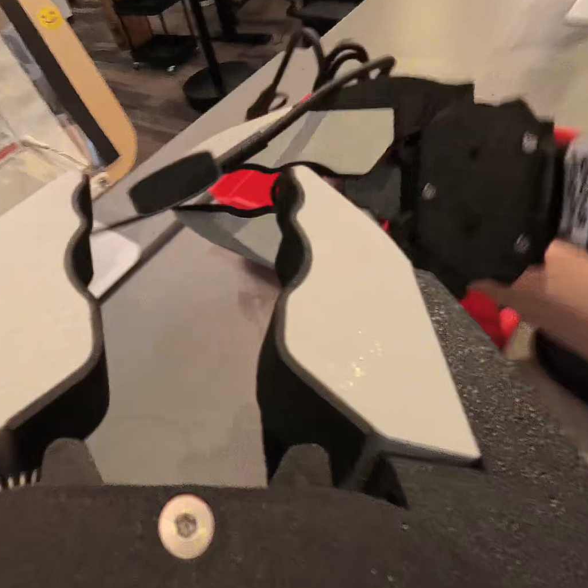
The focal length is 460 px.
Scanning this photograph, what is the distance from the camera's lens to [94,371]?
0.226ft

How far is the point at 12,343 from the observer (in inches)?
2.70

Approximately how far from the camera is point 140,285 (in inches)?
21.61

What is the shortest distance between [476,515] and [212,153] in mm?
153

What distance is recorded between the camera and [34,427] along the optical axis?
0.06 m

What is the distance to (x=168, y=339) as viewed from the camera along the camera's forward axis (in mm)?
498

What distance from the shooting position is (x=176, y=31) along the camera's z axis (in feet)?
9.45

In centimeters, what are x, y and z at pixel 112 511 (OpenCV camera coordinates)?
(-2.1, 2.3, 5.3)

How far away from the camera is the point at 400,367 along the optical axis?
0.08 m

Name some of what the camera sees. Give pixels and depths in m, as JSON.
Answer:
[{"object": "pale table", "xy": [475, 23], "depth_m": 0.893}, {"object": "black plug", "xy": [172, 180], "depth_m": 0.165}]

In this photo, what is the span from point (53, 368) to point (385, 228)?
185mm

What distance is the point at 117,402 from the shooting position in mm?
459

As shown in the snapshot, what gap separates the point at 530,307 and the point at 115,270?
0.44m

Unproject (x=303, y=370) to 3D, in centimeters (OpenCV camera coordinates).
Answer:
(0.0, 1.1, 7.6)
